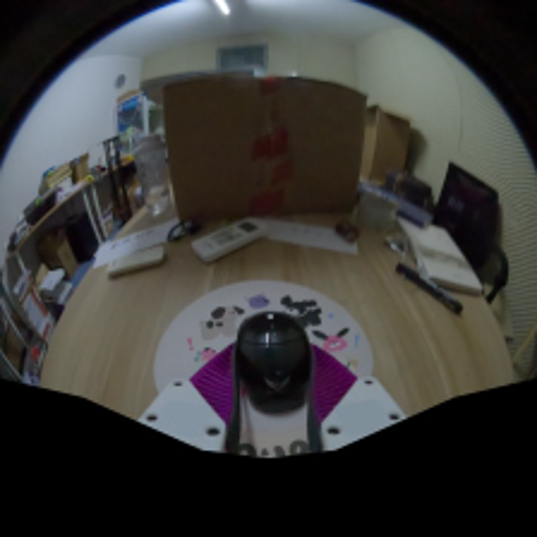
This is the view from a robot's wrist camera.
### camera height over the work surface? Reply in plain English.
The lens's height over the work surface is 19.6 centimeters.

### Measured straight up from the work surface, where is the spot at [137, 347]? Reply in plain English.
The spot at [137, 347] is 0.0 centimeters above the work surface.

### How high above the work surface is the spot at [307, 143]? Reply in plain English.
Relative to the work surface, the height of the spot at [307, 143] is 16.3 centimeters.

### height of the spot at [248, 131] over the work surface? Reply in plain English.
The spot at [248, 131] is 18.9 centimeters above the work surface.

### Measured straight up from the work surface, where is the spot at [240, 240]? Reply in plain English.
Relative to the work surface, the height of the spot at [240, 240] is 1.6 centimeters.

